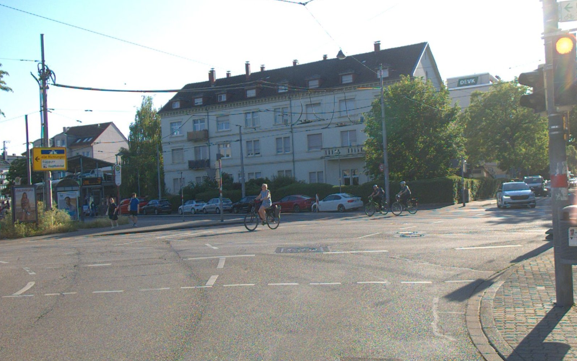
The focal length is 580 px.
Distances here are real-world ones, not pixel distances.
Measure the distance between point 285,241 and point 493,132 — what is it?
67272 mm

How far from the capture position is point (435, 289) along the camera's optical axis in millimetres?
8601

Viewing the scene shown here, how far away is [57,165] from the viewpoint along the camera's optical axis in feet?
107

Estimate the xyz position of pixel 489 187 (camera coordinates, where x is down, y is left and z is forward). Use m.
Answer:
(0.64, -19.57, 56.56)

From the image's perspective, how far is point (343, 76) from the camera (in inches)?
2714

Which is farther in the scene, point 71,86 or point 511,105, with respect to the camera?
point 511,105

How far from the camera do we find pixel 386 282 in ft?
30.3

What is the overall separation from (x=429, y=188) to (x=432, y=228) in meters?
25.8

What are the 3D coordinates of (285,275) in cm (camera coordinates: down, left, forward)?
(158, 6, 1017)

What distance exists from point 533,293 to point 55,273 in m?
8.99

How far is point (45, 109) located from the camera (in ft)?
107

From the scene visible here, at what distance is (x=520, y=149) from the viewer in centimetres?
7706

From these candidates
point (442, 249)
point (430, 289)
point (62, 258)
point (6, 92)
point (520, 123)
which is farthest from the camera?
point (520, 123)

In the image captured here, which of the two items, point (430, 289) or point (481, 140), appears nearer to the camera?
point (430, 289)

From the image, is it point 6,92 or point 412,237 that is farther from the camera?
point 6,92

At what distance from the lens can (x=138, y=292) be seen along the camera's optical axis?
909 cm

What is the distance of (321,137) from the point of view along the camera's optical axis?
70.1 meters

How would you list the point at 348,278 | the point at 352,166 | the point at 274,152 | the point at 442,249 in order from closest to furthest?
1. the point at 348,278
2. the point at 442,249
3. the point at 352,166
4. the point at 274,152

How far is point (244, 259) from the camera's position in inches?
489

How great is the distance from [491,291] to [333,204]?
3710cm

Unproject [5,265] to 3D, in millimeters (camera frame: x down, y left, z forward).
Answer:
(1939, 6763, 13934)

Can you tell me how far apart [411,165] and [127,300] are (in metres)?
43.0

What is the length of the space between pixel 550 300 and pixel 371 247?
6.63m
